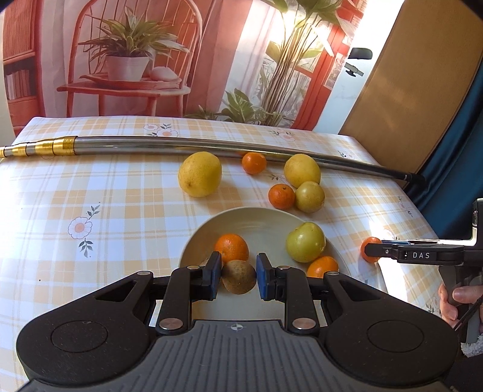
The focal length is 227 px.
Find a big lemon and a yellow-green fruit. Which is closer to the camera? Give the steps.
Big lemon: pixel (199, 174), depth ≈ 26.1 cm
Yellow-green fruit: pixel (309, 196), depth ≈ 30.6 cm
Depths: 26.1 < 30.6
Answer: big lemon
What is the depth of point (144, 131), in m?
0.371
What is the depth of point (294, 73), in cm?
65.5
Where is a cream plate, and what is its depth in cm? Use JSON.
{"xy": [250, 212], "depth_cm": 26.7}
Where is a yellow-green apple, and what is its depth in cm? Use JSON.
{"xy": [305, 245], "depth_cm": 23.6}
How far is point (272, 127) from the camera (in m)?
0.522
